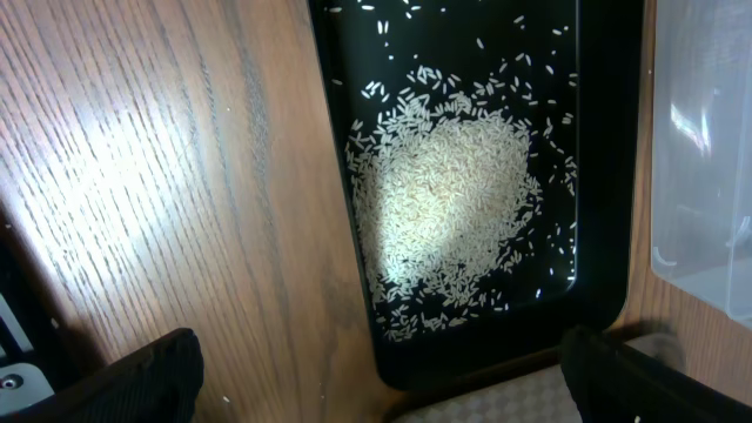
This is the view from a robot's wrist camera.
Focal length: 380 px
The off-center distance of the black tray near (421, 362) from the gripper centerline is 31mm right.
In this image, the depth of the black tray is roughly 281mm.
